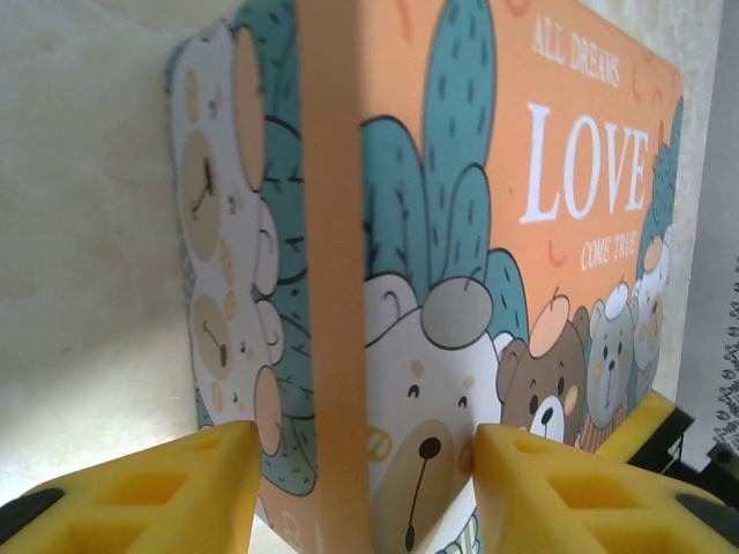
Under 4.5 centimeters from the camera, point (87,275)? Reply YES or NO. NO
Estimate depth: point (64,319). [cm] 10.3
whats closer to the camera point (661,129) or point (315,256) point (315,256)
Compare point (522,83) with point (349,158): which one is closer to the camera? point (349,158)
From the camera, how far is point (253,126) in cm? 8.2
